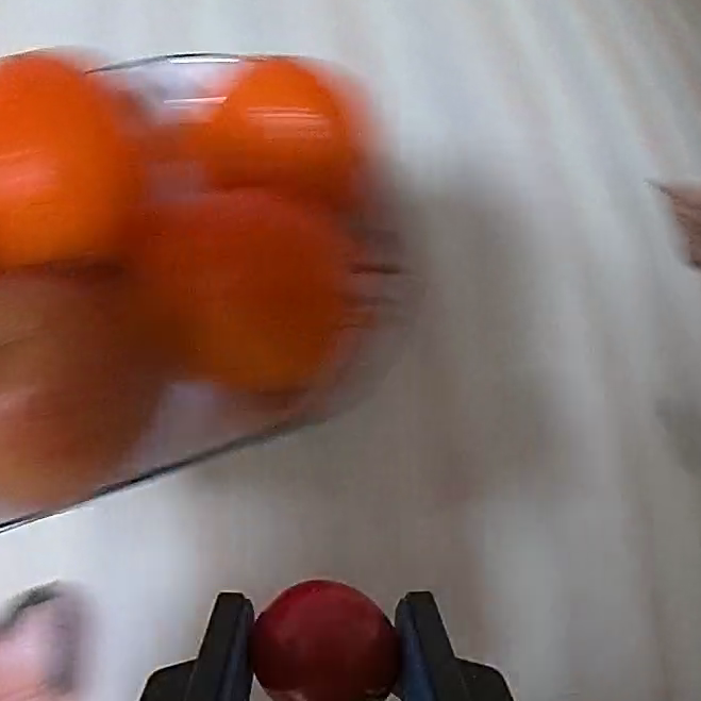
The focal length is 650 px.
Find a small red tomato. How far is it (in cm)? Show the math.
Position in the image: (323, 651)
Edge pixels: (273, 601), (372, 700)
Apparent span = √((372 − 273)² + (700 − 601)²) = 140 px
Actual span ≈ 2.7 cm
Depth = focal length × actual span / apparent span = 650 × 2.7 / 140 = 12.5 cm
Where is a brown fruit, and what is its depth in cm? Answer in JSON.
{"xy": [34, 383], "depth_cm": 14.7}
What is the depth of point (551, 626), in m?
0.234
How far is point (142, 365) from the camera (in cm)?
17.4
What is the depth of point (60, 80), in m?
0.167
